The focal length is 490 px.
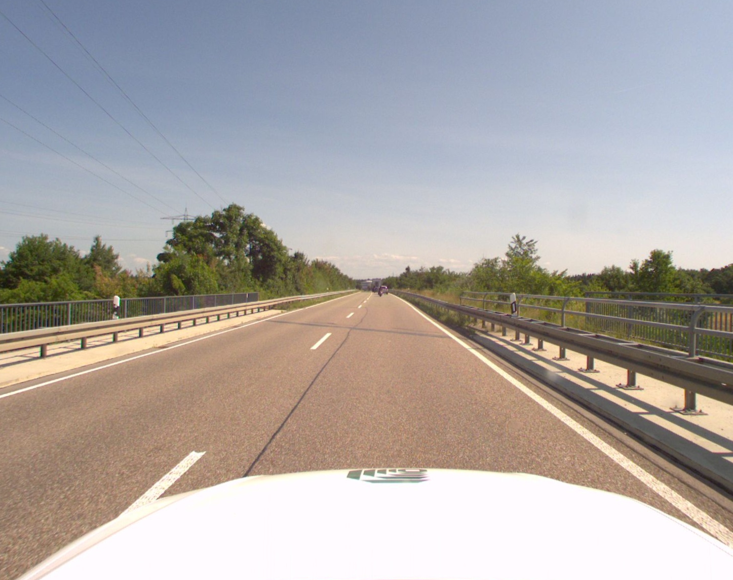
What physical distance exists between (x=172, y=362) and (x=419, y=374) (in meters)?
5.24

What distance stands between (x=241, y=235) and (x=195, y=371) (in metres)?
36.3

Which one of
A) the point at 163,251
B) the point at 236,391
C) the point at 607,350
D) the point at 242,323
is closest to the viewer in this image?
the point at 607,350

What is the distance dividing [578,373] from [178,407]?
19.8ft

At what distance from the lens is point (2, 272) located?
213 ft

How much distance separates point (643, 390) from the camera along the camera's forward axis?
6564 millimetres

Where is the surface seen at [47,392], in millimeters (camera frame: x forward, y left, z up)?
(7489, 4739, -1497)

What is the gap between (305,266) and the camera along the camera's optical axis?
62961 millimetres

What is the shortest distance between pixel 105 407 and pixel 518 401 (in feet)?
17.5

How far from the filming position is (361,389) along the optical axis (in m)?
7.34

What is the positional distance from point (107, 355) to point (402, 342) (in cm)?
704

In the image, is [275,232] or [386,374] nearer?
[386,374]

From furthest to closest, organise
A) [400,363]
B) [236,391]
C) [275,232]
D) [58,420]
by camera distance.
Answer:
1. [275,232]
2. [400,363]
3. [236,391]
4. [58,420]

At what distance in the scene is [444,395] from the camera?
6.89 meters

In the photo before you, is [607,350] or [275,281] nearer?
[607,350]

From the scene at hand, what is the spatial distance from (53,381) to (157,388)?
2225mm

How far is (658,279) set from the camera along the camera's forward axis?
160 ft

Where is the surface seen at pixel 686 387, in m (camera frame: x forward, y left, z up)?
(4.96, -3.28, -0.98)

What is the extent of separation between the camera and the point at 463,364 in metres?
9.35

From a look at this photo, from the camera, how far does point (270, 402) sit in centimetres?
663

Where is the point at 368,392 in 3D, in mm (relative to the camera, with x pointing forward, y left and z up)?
(7062, -33, -1446)

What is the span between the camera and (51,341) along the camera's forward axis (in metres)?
9.88

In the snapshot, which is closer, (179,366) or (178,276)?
(179,366)
